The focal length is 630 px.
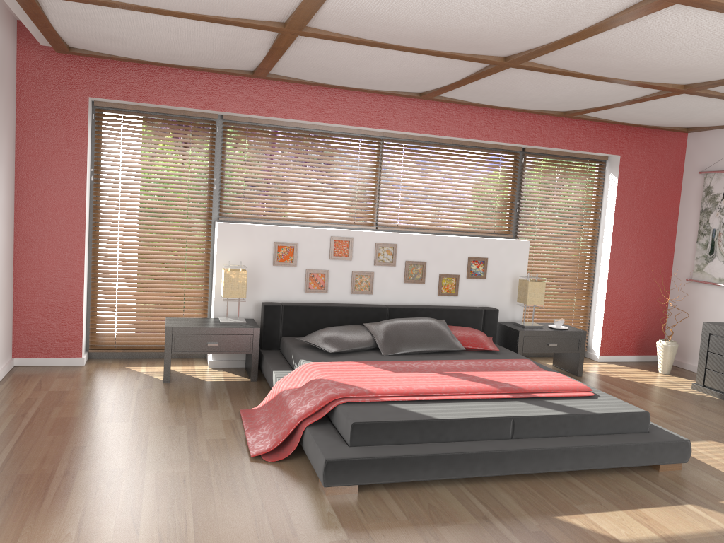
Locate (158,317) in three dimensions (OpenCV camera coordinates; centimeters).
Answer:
(-172, 39, 532)

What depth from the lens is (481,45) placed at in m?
3.53

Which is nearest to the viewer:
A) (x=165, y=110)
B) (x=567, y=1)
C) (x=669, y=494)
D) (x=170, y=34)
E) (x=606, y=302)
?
(x=567, y=1)

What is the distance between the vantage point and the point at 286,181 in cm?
552

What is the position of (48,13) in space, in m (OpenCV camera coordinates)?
(-1.79, -1.47, 3.58)

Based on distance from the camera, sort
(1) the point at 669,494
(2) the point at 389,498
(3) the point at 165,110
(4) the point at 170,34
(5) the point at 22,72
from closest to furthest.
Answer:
(2) the point at 389,498, (1) the point at 669,494, (4) the point at 170,34, (5) the point at 22,72, (3) the point at 165,110

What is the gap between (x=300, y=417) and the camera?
136 inches

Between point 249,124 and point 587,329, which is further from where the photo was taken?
point 587,329

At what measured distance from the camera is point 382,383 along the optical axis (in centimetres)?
373

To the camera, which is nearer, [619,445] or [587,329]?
[619,445]

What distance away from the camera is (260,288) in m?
5.25

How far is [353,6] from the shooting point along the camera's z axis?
9.96 feet

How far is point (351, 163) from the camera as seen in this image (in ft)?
18.6

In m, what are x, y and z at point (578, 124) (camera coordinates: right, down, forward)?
(2.10, -1.42, 6.09)

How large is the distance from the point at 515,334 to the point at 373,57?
281cm

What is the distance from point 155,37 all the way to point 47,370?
8.76 feet

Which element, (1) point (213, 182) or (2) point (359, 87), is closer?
(2) point (359, 87)

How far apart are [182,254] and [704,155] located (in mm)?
5136

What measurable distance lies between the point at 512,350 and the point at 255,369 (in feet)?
7.54

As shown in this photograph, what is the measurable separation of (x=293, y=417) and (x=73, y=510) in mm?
1188

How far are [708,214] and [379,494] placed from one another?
483 cm

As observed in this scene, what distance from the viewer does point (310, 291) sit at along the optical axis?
5.37m

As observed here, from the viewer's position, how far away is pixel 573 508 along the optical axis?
3057mm
